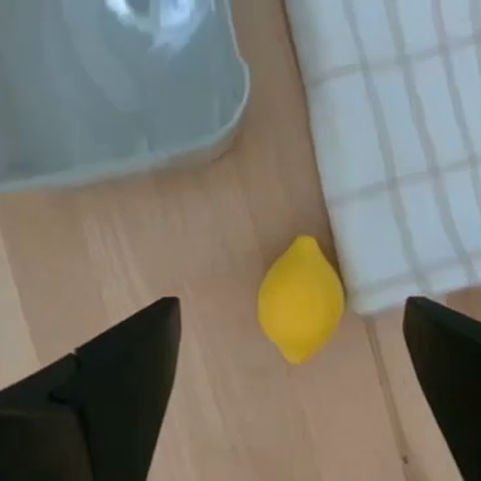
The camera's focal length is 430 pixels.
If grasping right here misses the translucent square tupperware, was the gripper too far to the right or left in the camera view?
right

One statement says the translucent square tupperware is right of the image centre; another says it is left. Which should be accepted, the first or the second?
the second

